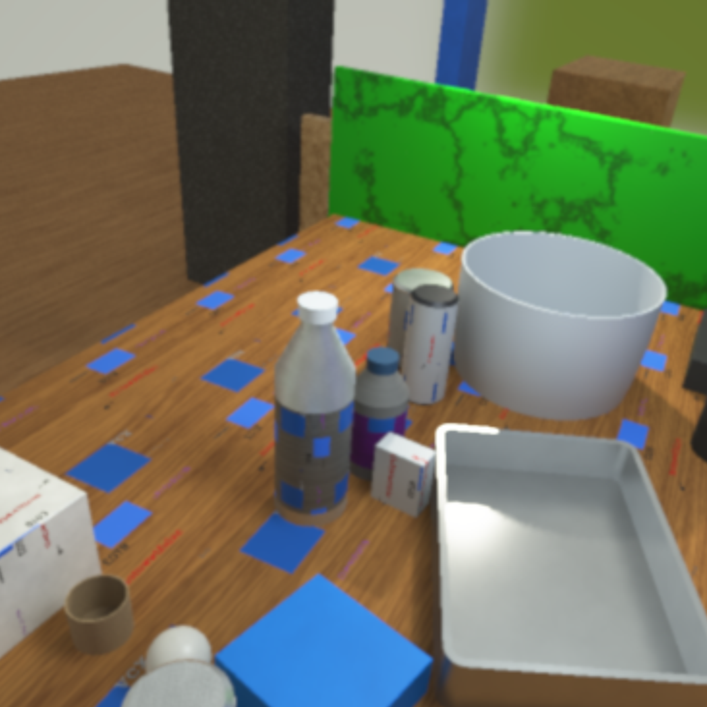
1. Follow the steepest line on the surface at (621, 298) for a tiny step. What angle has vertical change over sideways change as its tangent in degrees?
88
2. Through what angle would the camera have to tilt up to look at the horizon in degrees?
31
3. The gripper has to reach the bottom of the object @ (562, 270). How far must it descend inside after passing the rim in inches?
5
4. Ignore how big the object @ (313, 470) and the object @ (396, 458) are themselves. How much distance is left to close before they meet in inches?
1
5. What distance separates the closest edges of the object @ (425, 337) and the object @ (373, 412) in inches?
3
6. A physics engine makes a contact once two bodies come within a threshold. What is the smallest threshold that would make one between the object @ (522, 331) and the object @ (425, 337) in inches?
1
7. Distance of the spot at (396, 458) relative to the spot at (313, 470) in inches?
3
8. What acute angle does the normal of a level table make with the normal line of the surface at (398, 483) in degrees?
90
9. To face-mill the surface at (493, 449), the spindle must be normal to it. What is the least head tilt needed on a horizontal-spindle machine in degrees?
0
